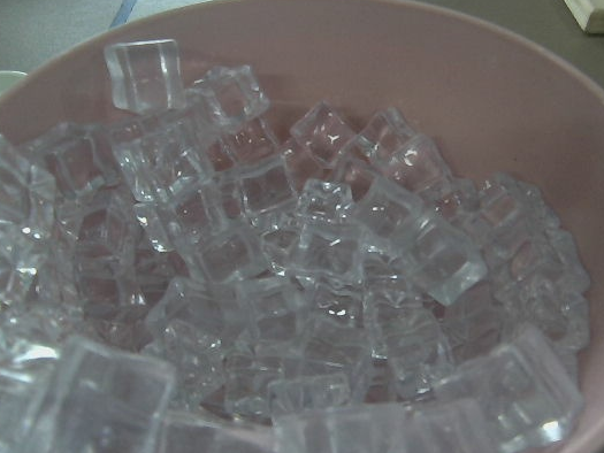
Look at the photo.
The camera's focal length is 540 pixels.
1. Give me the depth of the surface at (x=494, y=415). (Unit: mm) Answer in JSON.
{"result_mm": 121}
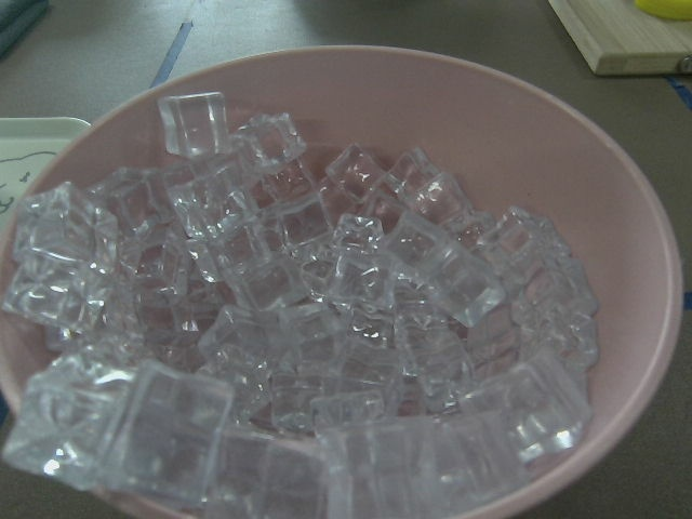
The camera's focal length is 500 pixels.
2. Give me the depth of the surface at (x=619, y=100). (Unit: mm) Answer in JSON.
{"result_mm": 363}
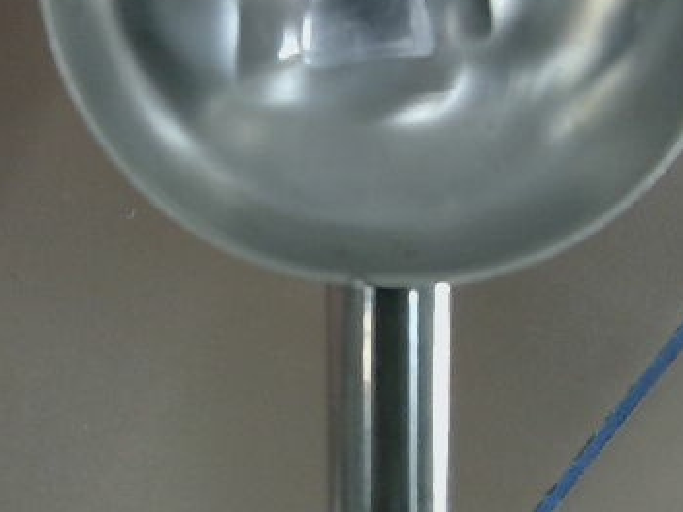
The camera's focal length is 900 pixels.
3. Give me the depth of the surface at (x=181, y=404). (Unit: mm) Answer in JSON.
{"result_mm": 383}
